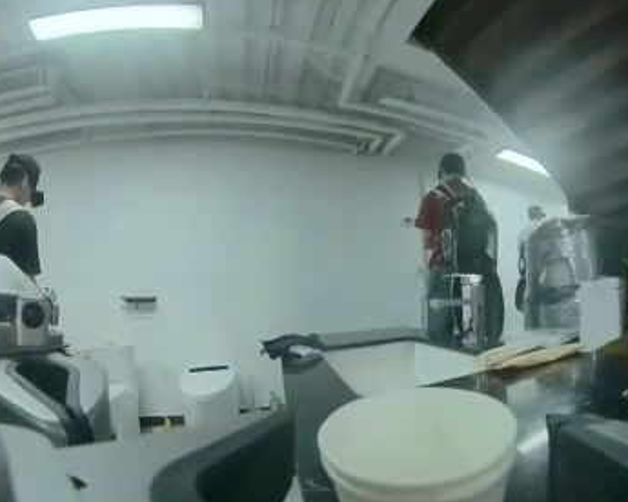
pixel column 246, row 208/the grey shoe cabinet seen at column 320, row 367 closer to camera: Not in view.
